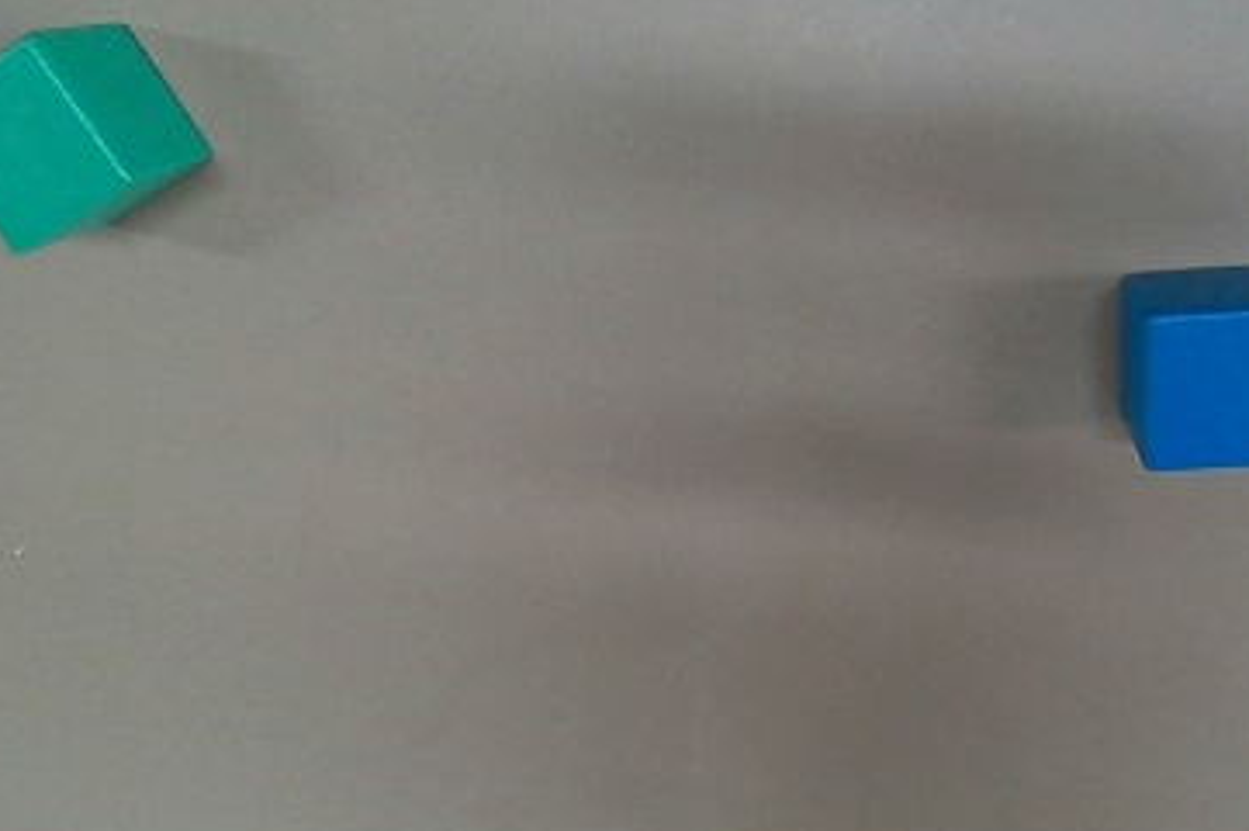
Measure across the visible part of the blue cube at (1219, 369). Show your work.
Actual size: about 6.2 cm
Edges: (1219, 268), (1219, 469)
Size in the image = 469 - 268 = 201 px
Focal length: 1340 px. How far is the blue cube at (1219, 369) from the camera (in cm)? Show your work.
Distance = focal length * actual size / size in the image = 1340 * 6.2 / 201 = 41.3 cm
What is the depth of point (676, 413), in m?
0.455
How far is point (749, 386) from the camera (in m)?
0.450
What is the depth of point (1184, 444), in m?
0.395
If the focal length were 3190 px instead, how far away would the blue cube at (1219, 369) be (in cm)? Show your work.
Distance = focal length * actual size / size in the image = 3190 * 6.2 / 201 = 98.4 cm
